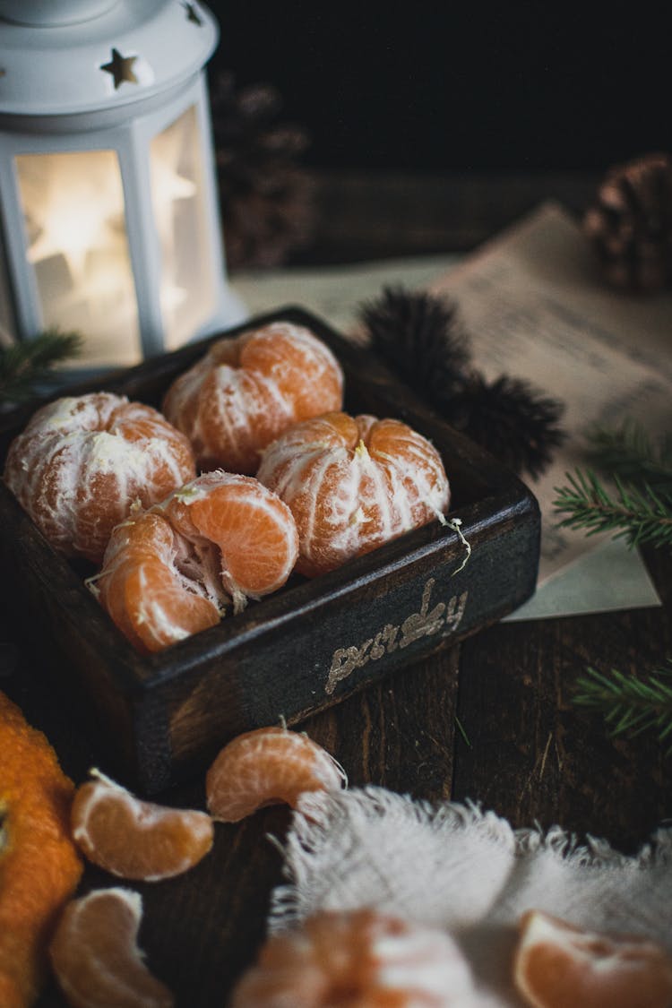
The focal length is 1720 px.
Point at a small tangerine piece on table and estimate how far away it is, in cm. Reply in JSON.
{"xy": [137, 831], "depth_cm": 45.5}
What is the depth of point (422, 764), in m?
0.49
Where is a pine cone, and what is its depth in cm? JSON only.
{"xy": [259, 175], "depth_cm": 68.3}
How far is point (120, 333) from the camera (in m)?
0.59
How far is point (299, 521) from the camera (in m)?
0.48
